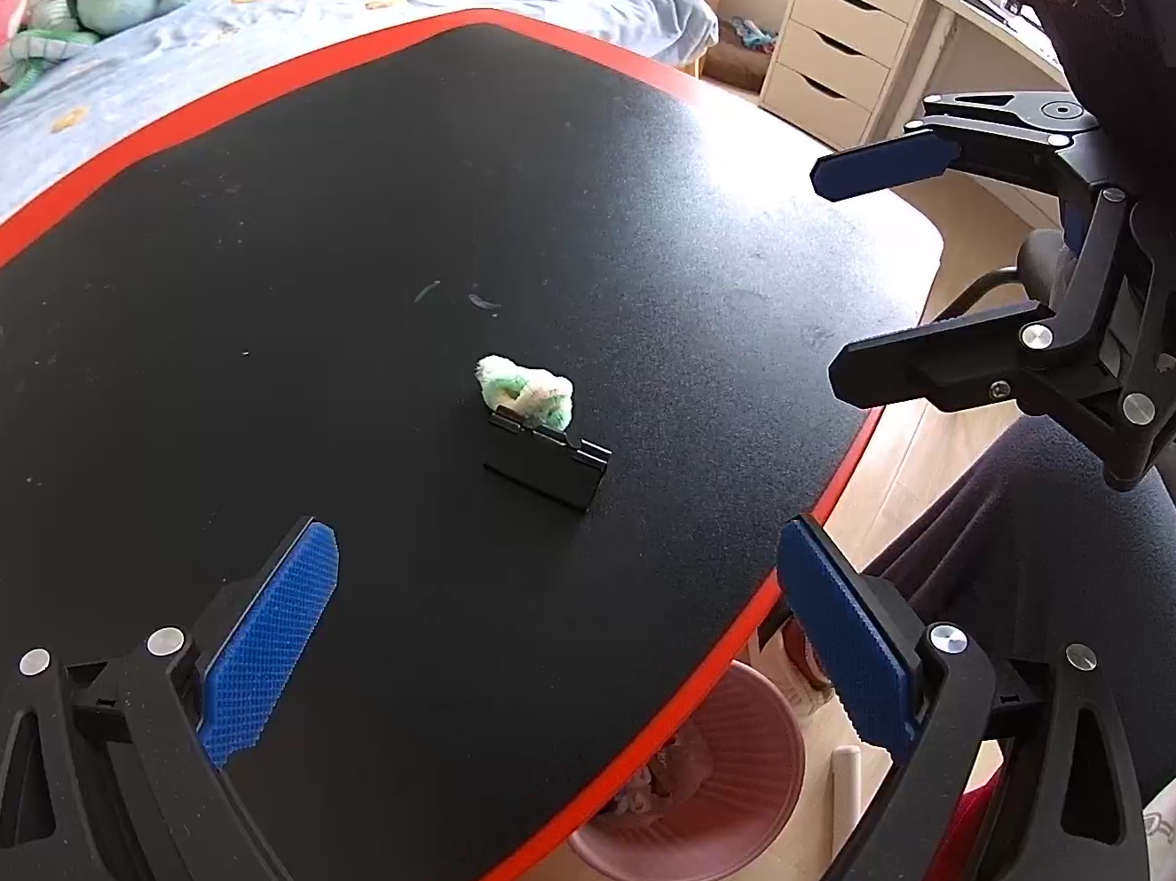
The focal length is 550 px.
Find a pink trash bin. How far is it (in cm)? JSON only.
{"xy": [691, 787], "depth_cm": 44.9}
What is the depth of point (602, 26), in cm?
66.2
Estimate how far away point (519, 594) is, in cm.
16.4
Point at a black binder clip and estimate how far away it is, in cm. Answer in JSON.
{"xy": [548, 468], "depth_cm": 17.6}
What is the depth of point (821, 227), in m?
0.29
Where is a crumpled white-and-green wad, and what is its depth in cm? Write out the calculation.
Pixel: (525, 388)
Opposite edges: (477, 380), (572, 408)
Apparent span = √((572 - 477)² + (408 - 380)²) = 99 px
True span ≈ 3.5 cm
Distance from the camera = focal length × true span / apparent span = 550 × 3.5 / 99 = 19.4 cm
